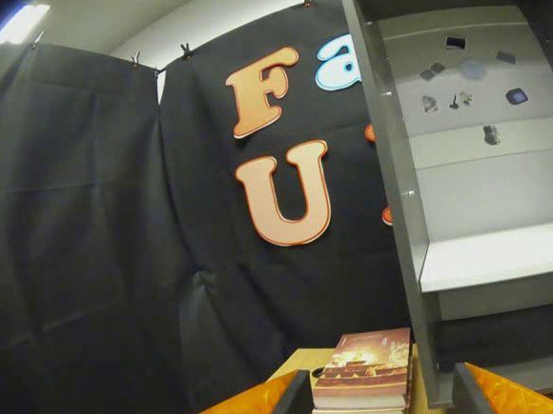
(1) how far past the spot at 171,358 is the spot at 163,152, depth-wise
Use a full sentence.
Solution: The front-to-back separation from the spot at 171,358 back to the spot at 163,152 is 28.0 centimeters.
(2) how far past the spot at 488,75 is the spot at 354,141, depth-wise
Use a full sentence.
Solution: The front-to-back separation from the spot at 488,75 back to the spot at 354,141 is 28.0 centimeters.
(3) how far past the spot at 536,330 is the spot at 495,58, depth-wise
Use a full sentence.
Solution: The front-to-back separation from the spot at 536,330 back to the spot at 495,58 is 13.6 centimeters.
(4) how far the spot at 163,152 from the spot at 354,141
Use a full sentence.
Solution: The distance of the spot at 163,152 from the spot at 354,141 is about 72.0 centimeters.
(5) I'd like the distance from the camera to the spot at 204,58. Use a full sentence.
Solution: The estimated depth of the spot at 204,58 from the camera is 111.1 centimeters.
